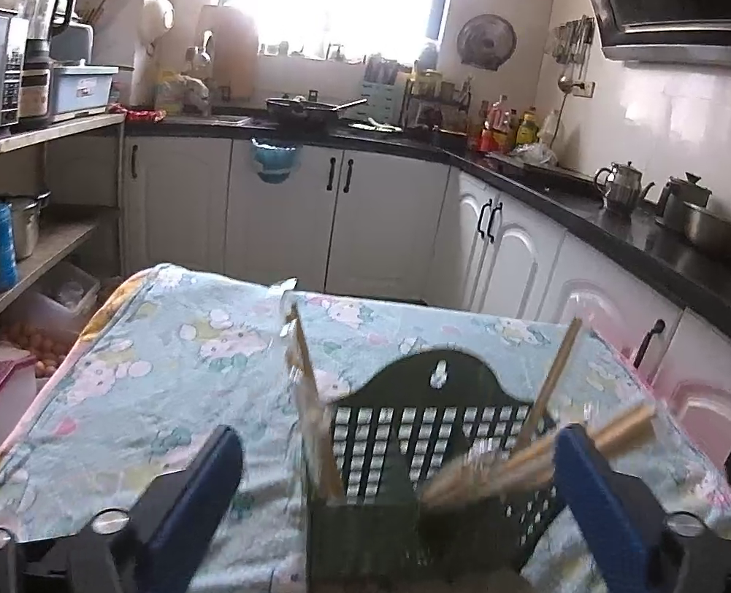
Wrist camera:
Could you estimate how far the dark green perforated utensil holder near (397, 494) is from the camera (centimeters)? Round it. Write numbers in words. twenty-four centimetres
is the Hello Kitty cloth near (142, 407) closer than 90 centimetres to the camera yes
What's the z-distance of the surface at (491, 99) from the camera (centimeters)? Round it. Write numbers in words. two hundred five centimetres
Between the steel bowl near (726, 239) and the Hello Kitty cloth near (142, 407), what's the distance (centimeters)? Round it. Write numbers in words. one hundred thirteen centimetres
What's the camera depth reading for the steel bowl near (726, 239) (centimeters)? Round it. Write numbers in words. seventy-seven centimetres
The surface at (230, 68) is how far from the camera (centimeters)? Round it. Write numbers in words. one hundred eighty-four centimetres
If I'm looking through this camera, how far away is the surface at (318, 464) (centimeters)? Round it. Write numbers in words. twenty-one centimetres
